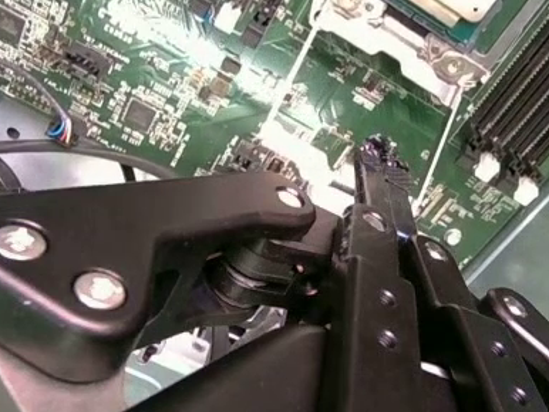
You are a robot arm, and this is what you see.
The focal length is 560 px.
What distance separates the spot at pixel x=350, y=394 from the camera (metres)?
Approximately 0.069 metres

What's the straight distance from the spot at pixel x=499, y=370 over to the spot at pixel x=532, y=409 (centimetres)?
Approximately 0.8 centimetres

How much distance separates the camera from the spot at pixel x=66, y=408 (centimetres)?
Approximately 6.7 centimetres

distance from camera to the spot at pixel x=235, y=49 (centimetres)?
Approximately 22.3 centimetres

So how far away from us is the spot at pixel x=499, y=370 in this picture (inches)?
Approximately 3.4 inches

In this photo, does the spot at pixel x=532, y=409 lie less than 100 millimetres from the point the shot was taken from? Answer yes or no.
Yes

